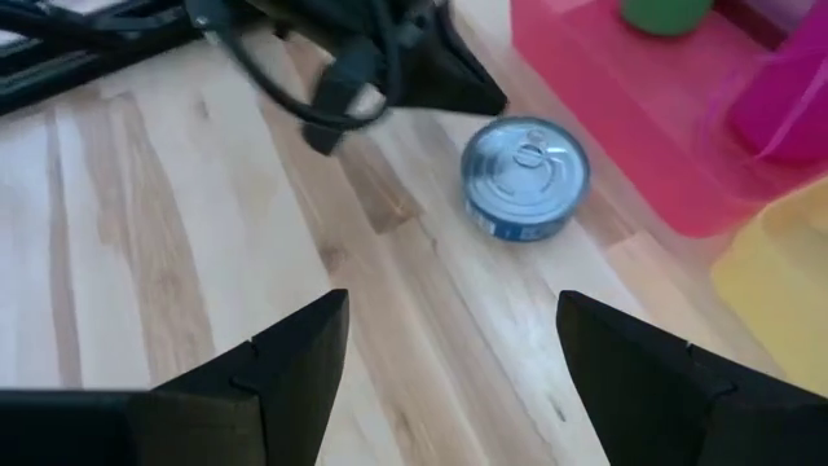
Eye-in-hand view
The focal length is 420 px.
the blue albacore tuna can height off gripper centerline, wrist view ... up: 8 millimeters
the blue albacore tuna can offset from fingertips along pointing direction ... 175 millimeters
the blue albacore tuna can L/R of the gripper ... right
